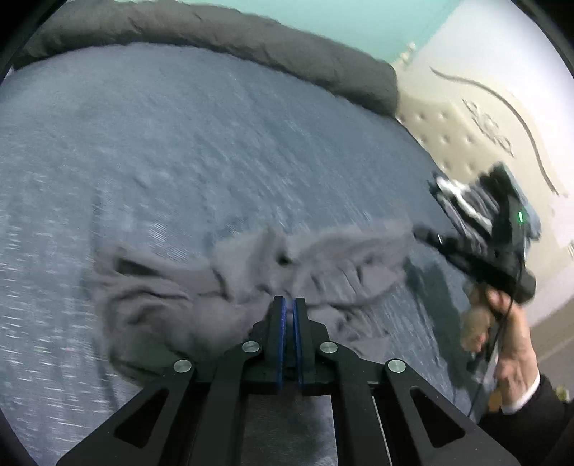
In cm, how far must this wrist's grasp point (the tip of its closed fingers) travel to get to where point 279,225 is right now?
9.2

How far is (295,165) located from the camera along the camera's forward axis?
27.9cm

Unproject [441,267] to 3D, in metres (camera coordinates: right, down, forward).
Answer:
(0.296, 0.045, 0.354)

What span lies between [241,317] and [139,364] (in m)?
0.068

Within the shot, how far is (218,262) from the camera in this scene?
133mm

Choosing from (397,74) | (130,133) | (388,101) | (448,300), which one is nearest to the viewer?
(130,133)

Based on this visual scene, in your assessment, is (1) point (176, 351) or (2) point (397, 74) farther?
(2) point (397, 74)

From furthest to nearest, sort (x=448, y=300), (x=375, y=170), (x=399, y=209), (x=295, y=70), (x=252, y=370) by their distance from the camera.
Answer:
(x=295, y=70)
(x=375, y=170)
(x=399, y=209)
(x=448, y=300)
(x=252, y=370)

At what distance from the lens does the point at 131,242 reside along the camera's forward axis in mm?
128

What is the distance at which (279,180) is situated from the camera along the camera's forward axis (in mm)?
243

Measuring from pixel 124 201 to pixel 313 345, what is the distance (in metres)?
0.167

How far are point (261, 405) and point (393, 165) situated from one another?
0.607 meters

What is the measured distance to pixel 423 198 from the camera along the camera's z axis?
1.736ft

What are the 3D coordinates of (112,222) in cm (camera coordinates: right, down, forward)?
(-13.0, -1.7, 12.5)

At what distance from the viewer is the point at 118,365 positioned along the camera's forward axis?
82 mm

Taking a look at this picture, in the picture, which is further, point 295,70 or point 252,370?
point 295,70

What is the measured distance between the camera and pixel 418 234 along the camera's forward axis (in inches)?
10.00

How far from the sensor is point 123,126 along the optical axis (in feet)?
0.567

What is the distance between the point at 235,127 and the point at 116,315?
0.270 metres

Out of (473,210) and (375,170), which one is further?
(473,210)

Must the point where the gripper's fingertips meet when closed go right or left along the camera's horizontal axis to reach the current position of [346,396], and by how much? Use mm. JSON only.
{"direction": "right", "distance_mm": 17}

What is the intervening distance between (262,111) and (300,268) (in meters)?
0.321

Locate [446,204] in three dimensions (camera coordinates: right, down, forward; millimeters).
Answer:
(505, -127, 568)

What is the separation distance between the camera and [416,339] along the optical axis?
0.217 m

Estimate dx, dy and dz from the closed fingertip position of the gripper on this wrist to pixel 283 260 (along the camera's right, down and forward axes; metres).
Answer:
(-0.003, -0.023, 0.024)

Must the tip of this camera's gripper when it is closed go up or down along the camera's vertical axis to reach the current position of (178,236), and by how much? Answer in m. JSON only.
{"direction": "up", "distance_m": 0.041}

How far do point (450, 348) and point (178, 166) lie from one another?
41.2 centimetres
